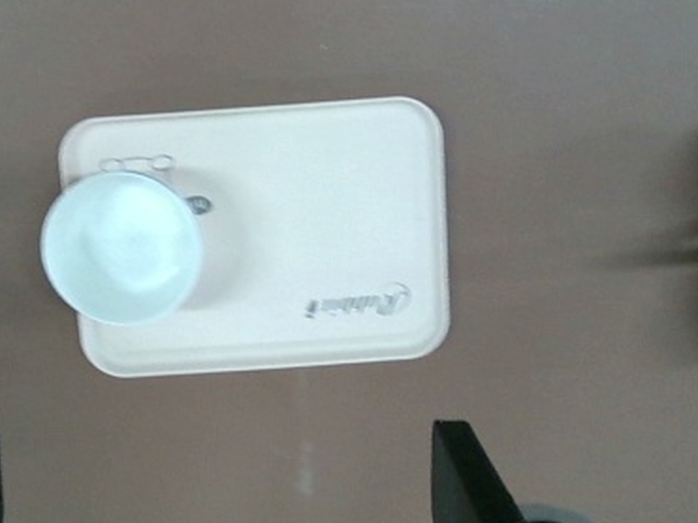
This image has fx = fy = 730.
Query: What's the approach distance from the fingertips to the mint cup? Answer in a sentence.
Result: The forward distance from the fingertips along the gripper's axis to the mint cup is 422 millimeters.
Query: Does the end effector have to travel left to line up with the mint cup? (Y/N)
Result: Y
